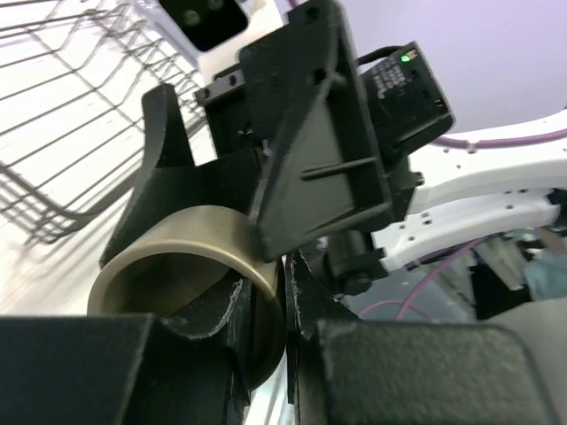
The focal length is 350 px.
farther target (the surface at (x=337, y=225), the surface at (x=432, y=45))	the surface at (x=432, y=45)
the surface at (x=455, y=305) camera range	36 in
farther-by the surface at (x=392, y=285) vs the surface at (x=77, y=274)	15 in
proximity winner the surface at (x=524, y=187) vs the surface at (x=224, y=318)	the surface at (x=224, y=318)
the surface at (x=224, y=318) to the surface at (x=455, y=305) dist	38 in
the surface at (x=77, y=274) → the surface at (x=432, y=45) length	23 in
